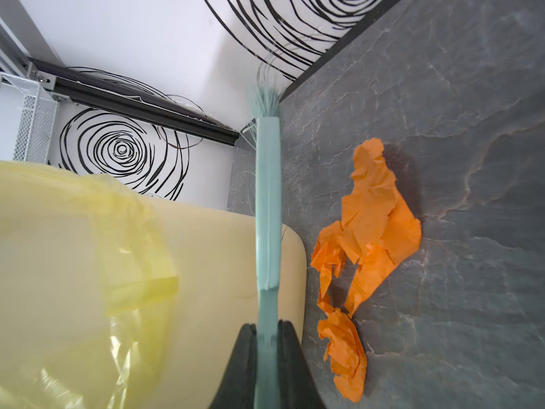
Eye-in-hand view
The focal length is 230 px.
measured depth of the spot at pixel column 62, row 302: 5.3 inches
the spot at pixel column 453, row 370 distance to camera: 5.1 inches
distance camera to the spot at pixel column 507, row 187: 4.8 inches
